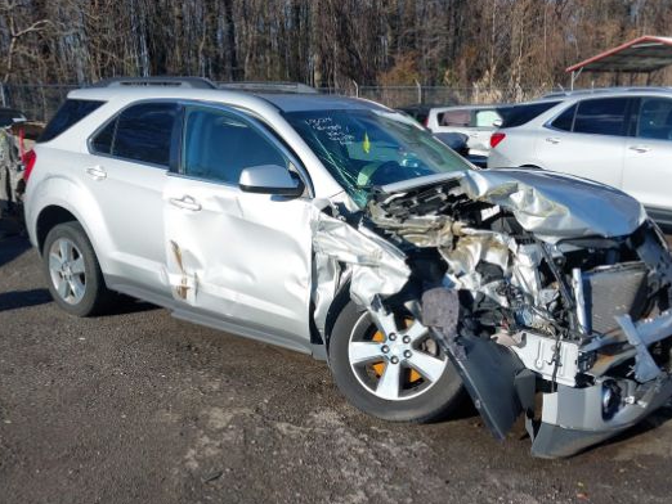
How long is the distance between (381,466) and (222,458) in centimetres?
81

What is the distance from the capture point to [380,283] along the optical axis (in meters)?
3.49

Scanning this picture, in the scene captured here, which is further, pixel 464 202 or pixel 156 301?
pixel 156 301

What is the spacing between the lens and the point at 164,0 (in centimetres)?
2583

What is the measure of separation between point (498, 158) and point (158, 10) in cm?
1969

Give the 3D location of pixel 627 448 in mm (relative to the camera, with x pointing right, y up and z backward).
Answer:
(1517, -1022, -3660)

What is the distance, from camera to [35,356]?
491 centimetres

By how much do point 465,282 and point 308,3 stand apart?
26763 millimetres

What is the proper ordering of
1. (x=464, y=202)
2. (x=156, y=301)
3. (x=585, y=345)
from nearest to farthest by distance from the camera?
1. (x=585, y=345)
2. (x=464, y=202)
3. (x=156, y=301)

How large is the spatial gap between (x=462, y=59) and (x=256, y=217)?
29767 millimetres

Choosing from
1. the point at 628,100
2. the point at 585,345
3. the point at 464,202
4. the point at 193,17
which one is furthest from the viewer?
the point at 193,17

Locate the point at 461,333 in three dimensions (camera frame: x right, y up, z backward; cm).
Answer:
(59, -39, -333)

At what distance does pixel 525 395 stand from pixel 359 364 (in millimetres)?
922

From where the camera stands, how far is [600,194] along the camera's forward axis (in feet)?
13.1

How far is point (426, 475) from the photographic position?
340 cm

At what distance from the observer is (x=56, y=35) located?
23.1 m

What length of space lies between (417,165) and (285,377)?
163 centimetres

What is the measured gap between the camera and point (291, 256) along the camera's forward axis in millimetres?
4126

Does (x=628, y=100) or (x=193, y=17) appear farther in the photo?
(x=193, y=17)

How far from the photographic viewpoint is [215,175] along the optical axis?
459cm

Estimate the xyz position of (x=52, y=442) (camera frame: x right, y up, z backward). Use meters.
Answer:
(-1.52, -1.02, -3.71)

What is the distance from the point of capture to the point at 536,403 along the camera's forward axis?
3385 mm

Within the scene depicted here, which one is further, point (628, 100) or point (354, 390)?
point (628, 100)
